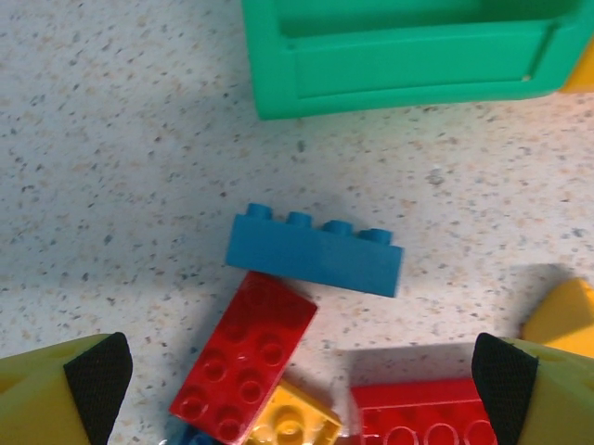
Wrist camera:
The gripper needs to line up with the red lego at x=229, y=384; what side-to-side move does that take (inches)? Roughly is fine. To be in line with the red lego at x=229, y=384, the fingertips should slide 1 in to the left.
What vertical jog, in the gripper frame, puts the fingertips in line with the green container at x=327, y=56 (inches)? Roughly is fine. The up/down offset of the green container at x=327, y=56 from the tool axis, in the gripper's own frame, is 3 in up.
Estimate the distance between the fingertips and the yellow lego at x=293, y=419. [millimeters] The distance separating the yellow lego at x=293, y=419 from the fingertips is 71 mm.
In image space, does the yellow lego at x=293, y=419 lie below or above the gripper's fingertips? In the 2D image, the yellow lego at x=293, y=419 is below the gripper's fingertips.
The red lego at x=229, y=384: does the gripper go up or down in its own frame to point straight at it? To aim directly at the red lego at x=229, y=384, the end effector must shift, in its own frame, down.
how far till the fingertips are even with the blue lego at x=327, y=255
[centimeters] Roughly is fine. Projected onto the approach axis, the distance from the fingertips to the blue lego at x=327, y=255 comes to 4 cm.
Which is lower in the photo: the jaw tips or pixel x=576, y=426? Pixel x=576, y=426 is lower in the photo.
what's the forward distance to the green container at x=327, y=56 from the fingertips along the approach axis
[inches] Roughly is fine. Ignoring sideways offset, the green container at x=327, y=56 is ahead of the fingertips along the tool axis by 3 in.
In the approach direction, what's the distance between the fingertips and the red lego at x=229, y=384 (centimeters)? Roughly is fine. The forward offset of the red lego at x=229, y=384 from the gripper's fingertips along the approach axis is 3 cm.
